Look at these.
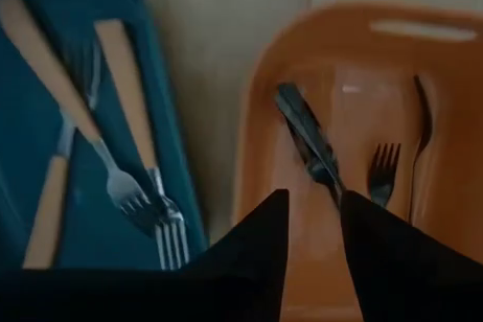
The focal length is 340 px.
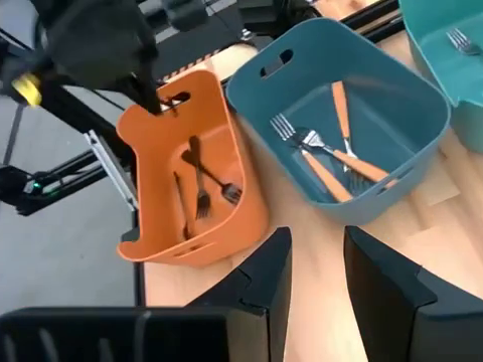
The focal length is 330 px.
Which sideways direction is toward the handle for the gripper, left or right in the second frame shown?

right

